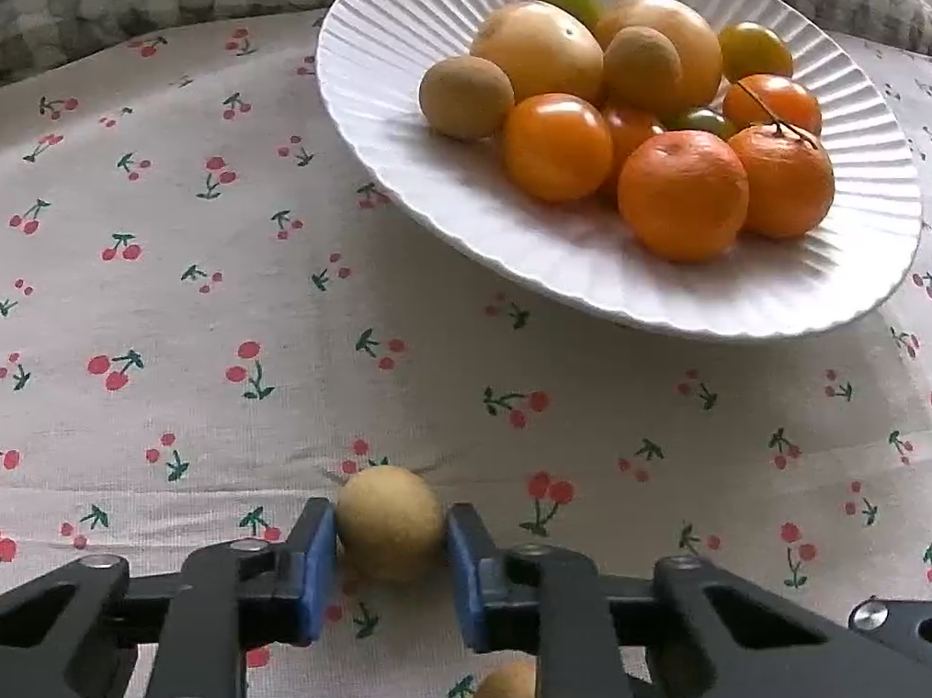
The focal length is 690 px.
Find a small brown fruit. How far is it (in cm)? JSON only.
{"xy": [389, 524], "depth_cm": 14.3}
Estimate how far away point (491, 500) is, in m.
0.174
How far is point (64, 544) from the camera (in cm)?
16.5
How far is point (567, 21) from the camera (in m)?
0.201
